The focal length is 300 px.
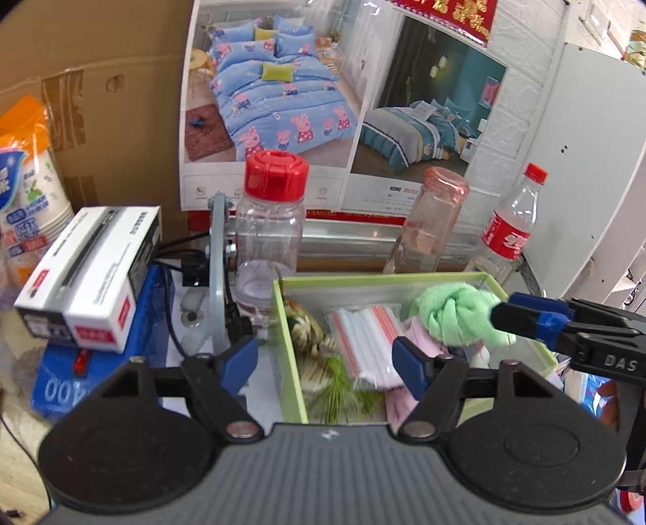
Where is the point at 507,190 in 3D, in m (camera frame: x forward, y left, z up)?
(0.457, -0.310, 0.140)

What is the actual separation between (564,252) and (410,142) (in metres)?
0.29

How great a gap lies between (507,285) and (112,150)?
624mm

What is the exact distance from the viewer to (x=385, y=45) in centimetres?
25.9

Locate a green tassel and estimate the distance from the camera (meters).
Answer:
(332, 392), 0.218 meters

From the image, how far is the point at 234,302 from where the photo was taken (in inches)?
12.25

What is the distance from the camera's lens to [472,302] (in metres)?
0.24

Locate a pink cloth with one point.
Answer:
(420, 339)

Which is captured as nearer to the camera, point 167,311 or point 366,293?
point 167,311

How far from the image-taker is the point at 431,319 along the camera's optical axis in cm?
26.0

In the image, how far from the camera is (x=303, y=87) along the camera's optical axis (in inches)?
10.73

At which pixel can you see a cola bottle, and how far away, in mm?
[509,230], 327 mm

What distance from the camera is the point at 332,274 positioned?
1.203ft

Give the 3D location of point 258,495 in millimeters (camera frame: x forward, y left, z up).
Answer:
(40, 13, -39)

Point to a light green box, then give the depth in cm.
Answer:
(288, 343), 21.6 cm

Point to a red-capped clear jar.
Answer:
(271, 230)

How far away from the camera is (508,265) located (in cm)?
35.8

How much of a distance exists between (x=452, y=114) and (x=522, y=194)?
139mm

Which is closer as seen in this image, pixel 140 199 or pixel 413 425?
pixel 413 425

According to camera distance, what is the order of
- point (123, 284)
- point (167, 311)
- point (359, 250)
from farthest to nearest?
point (359, 250)
point (167, 311)
point (123, 284)

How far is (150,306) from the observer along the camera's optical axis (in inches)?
9.05

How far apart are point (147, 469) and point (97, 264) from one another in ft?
0.68

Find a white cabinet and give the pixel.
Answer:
[586, 162]
